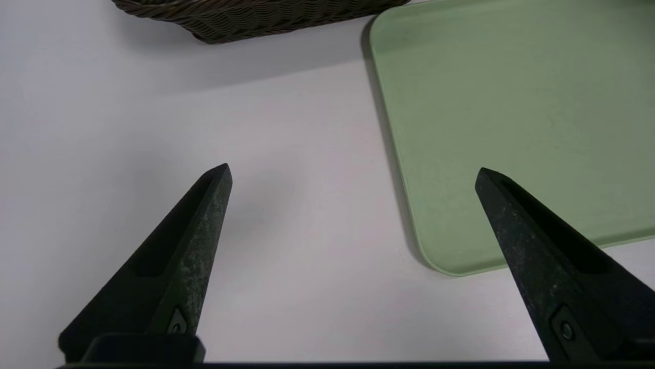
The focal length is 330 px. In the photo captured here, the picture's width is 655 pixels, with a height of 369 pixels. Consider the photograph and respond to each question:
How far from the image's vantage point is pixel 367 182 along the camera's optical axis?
314 mm

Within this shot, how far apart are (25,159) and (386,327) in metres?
0.388

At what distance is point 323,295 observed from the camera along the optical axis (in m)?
0.296

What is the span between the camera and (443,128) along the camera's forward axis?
12.61 inches

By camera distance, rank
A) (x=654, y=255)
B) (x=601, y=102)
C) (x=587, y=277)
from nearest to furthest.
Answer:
1. (x=587, y=277)
2. (x=654, y=255)
3. (x=601, y=102)

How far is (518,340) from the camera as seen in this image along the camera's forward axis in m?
0.284

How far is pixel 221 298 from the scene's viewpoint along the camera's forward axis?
298 mm

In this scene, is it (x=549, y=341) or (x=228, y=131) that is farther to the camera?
(x=228, y=131)

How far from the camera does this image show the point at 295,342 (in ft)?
0.948

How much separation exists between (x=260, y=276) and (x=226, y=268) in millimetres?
32

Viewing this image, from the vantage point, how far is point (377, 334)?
0.288 metres

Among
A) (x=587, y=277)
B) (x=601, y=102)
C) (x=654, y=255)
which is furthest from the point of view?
(x=601, y=102)

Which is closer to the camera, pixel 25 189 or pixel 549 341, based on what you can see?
pixel 549 341

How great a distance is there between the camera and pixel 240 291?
29.9 centimetres

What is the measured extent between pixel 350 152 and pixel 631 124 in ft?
0.897

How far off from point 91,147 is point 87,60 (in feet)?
0.324

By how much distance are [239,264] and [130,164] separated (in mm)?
149

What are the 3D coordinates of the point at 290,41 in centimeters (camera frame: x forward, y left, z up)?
(34.5, 3.8, 15.2)

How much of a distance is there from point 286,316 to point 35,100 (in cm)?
34.0

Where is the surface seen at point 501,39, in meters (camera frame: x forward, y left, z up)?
(0.336, -0.180, 0.152)

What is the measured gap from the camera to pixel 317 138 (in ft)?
1.062

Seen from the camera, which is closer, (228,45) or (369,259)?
(369,259)

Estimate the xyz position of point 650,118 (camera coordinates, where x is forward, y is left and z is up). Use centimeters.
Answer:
(31.6, -31.2, 6.6)
